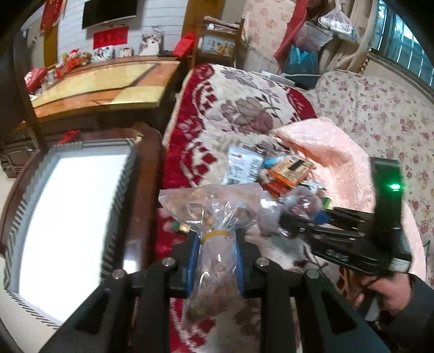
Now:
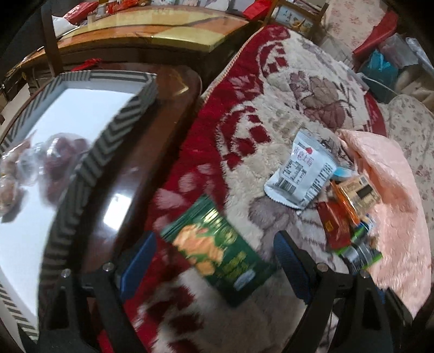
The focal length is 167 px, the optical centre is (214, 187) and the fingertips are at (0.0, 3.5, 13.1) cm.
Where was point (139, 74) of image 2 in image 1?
[121, 140]
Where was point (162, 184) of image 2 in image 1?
[159, 206]
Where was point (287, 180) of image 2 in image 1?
[233, 178]
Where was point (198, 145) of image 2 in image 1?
[172, 177]
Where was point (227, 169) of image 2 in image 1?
[195, 185]
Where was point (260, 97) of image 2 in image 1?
[203, 133]
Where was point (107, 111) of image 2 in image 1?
[105, 171]
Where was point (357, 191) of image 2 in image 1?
[289, 167]
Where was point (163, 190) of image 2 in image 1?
[161, 208]
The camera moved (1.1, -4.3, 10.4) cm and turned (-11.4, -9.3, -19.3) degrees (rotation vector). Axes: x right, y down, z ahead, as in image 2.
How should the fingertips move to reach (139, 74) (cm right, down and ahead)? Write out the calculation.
Same point in image 1: (121, 140)
Lens distortion: too large to triangulate
Depth: about 15.7 cm
Right of the camera: about -9.3 cm
Down from the camera: about -14.0 cm
Offset = (right, down, depth) - fingertips = (-9.3, -14.0, 15.7) - (0.0, 3.5, 13.1) = (-9.3, -17.5, 2.6) cm
Between the fingers? no
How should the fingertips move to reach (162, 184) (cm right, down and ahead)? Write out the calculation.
Same point in image 1: (159, 206)
Lens distortion: too large to triangulate
Depth: about 17.0 cm
Right of the camera: about -5.5 cm
Down from the camera: about -0.3 cm
Offset = (right, down, depth) - fingertips = (-5.5, -0.3, 17.0) - (0.0, 3.5, 13.1) = (-5.5, -3.8, 3.9) cm
Between the fingers? no
